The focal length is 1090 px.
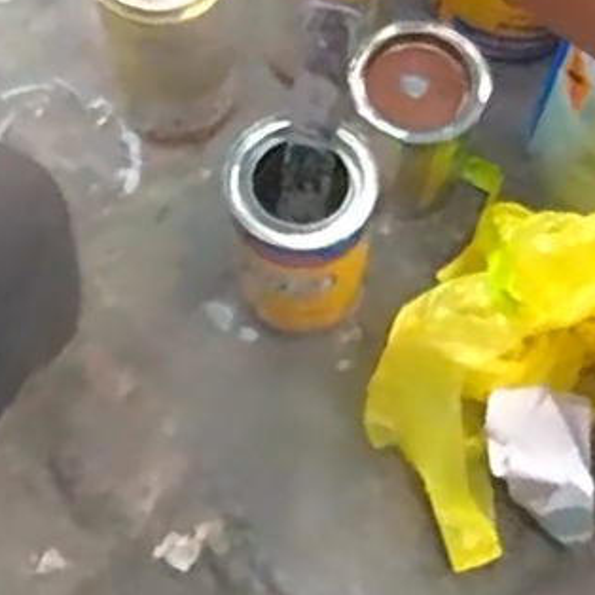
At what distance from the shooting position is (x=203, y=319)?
0.649m

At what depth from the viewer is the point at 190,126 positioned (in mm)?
675

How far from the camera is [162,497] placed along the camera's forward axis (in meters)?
0.617

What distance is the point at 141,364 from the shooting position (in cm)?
63.8

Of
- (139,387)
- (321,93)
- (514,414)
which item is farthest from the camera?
(139,387)

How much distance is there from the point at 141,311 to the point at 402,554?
0.684 ft

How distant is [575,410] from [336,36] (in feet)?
0.758

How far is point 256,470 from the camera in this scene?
0.613 m

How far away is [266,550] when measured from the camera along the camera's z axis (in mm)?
597

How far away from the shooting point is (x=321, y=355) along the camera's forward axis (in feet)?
2.101

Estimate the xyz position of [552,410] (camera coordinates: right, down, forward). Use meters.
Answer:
(0.135, 0.060, 0.572)

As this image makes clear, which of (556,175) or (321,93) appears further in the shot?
(556,175)

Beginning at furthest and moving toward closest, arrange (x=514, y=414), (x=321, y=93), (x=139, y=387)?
1. (x=139, y=387)
2. (x=514, y=414)
3. (x=321, y=93)

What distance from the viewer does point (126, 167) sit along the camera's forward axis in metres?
0.681

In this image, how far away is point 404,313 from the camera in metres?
0.591

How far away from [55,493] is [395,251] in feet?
0.814

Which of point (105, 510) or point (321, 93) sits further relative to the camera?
point (105, 510)

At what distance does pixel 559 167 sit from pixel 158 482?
0.293 metres

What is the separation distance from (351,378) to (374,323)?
0.134ft

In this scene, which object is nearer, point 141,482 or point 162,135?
point 141,482

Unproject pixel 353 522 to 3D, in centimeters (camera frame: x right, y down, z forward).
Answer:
(3.1, 12.5, 60.0)

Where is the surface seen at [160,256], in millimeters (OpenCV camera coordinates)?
(-82, -24, 661)

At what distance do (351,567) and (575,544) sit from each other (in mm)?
123
